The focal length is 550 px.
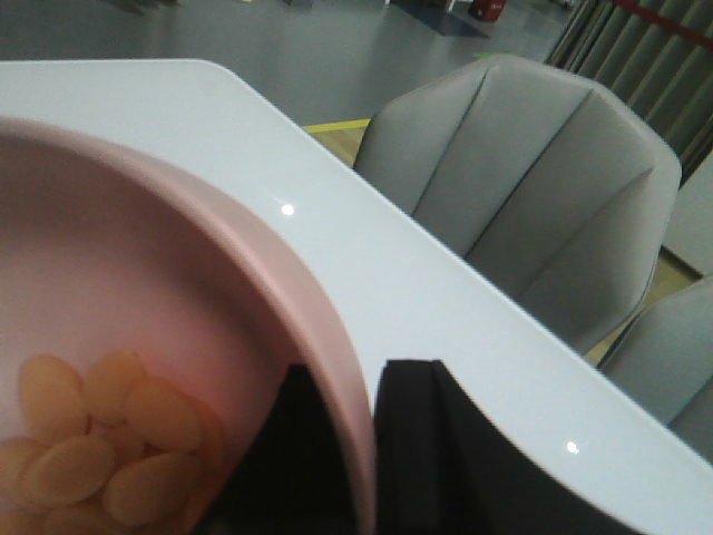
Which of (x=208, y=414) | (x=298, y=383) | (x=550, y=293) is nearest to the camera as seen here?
(x=298, y=383)

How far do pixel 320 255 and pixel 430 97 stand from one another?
1.377 ft

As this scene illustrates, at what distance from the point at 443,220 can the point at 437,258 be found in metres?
0.317

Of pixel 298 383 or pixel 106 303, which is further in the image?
pixel 106 303

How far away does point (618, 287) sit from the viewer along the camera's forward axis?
0.728 m

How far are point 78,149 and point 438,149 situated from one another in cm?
83.5

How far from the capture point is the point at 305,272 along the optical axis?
119mm

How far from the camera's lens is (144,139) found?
0.605m

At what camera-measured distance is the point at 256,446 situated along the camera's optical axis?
0.283 feet

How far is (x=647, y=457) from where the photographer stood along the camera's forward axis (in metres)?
0.508

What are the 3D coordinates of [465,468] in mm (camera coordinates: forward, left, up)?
(77, -16, -30)

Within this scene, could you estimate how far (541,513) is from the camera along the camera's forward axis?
68mm

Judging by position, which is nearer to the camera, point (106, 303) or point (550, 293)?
point (106, 303)

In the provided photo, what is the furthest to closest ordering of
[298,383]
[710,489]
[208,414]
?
[710,489] > [208,414] > [298,383]

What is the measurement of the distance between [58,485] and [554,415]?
1.480ft

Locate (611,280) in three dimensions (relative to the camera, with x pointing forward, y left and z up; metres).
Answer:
(0.740, -0.345, -0.034)

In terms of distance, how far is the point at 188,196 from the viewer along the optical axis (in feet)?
0.321

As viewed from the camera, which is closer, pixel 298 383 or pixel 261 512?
pixel 261 512

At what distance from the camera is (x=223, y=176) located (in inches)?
23.86

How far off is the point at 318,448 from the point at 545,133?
87.0cm

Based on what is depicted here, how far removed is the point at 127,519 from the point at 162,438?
0.073ft

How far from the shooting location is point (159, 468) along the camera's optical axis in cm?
15.3

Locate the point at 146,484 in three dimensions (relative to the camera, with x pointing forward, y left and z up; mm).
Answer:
(152, 57, -63)
